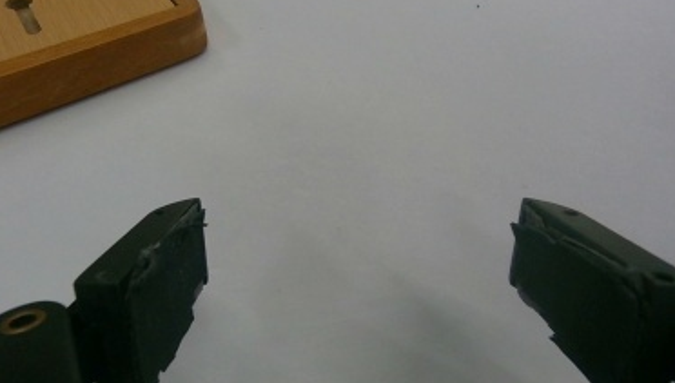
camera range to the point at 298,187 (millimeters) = 145
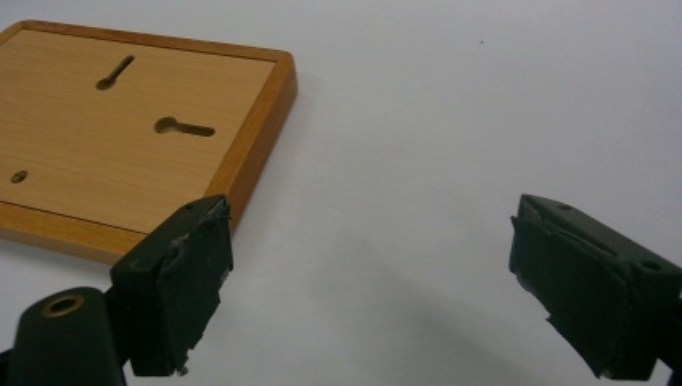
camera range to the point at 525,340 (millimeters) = 124
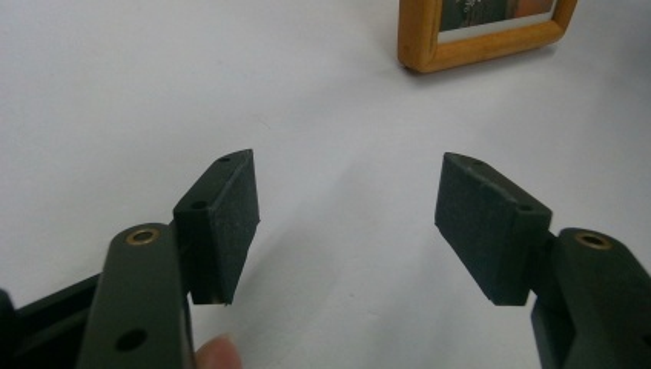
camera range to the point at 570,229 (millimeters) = 73
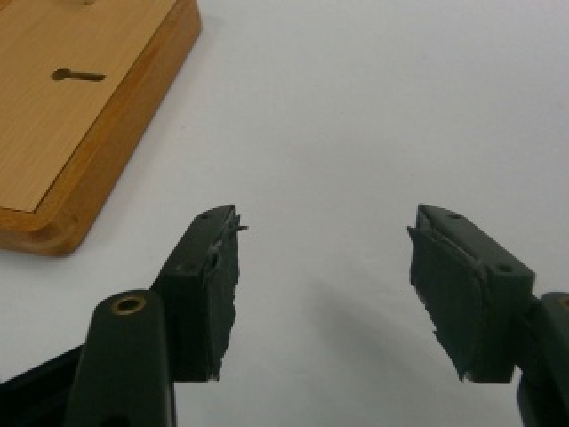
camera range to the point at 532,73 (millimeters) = 202
